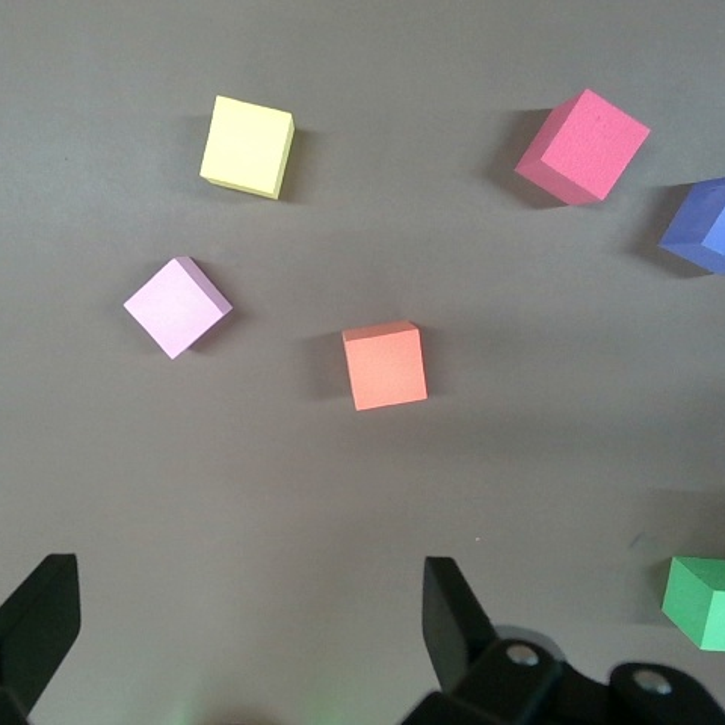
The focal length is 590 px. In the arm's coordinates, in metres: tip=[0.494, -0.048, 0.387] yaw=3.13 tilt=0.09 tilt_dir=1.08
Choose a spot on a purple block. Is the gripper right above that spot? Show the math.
Purple block: pixel (177, 305)
Going straight down, the gripper lands at: (294, 364)
Error right in the picture ≈ -0.095 m
Error up in the picture ≈ 0.060 m
Picture right, in the arm's axes = (cos(yaw), sin(yaw)) = (cos(3.13), sin(3.13)) = (-1.000, 0.012)
Picture up, in the arm's axes = (-sin(yaw), cos(yaw)) = (-0.012, -1.000)
Move = error right × picture right + error up × picture up = -0.095 × (-1.000, 0.012) + 0.060 × (-0.012, -1.000) = (0.094, -0.061) m
Goal = tip + move = (0.494, -0.048) + (0.094, -0.061) = (0.588, -0.109) m
Length of the move = √(0.094² + (-0.061)²) = 0.112 m
Lined up (within 0.02 m)? 0.112 ≥ 0.02, so no
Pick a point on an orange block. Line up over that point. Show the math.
Orange block: pixel (384, 355)
Going straight down, the gripper lands at: (294, 364)
Error right in the picture ≈ 0.077 m
Error up in the picture ≈ 0.017 m
Picture right, in the arm's axes = (cos(yaw), sin(yaw)) = (cos(3.13), sin(3.13)) = (-1.000, 0.012)
Picture up, in the arm's axes = (-sin(yaw), cos(yaw)) = (-0.012, -1.000)
Move = error right × picture right + error up × picture up = 0.077 × (-1.000, 0.012) + 0.017 × (-0.012, -1.000) = (-0.077, -0.016) m
Goal = tip + move = (0.494, -0.048) + (-0.077, -0.016) = (0.417, -0.064) m
Length of the move = √((-0.077)² + (-0.016)²) = 0.079 m
Lined up before moving (within 0.02 m)? 0.079 ≥ 0.02, so no
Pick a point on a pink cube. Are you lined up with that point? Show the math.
Pink cube: pixel (586, 142)
Going straight down, the gripper lands at: (294, 364)
Error right in the picture ≈ 0.229 m
Error up in the picture ≈ 0.182 m
Picture right, in the arm's axes = (cos(yaw), sin(yaw)) = (cos(3.13), sin(3.13)) = (-1.000, 0.012)
Picture up, in the arm's axes = (-sin(yaw), cos(yaw)) = (-0.012, -1.000)
Move = error right × picture right + error up × picture up = 0.229 × (-1.000, 0.012) + 0.182 × (-0.012, -1.000) = (-0.231, -0.179) m
Goal = tip + move = (0.494, -0.048) + (-0.231, -0.179) = (0.263, -0.227) m
Length of the move = √((-0.231)² + (-0.179)²) = 0.292 m
Lined up (within 0.02 m)? 0.292 ≥ 0.02, so no
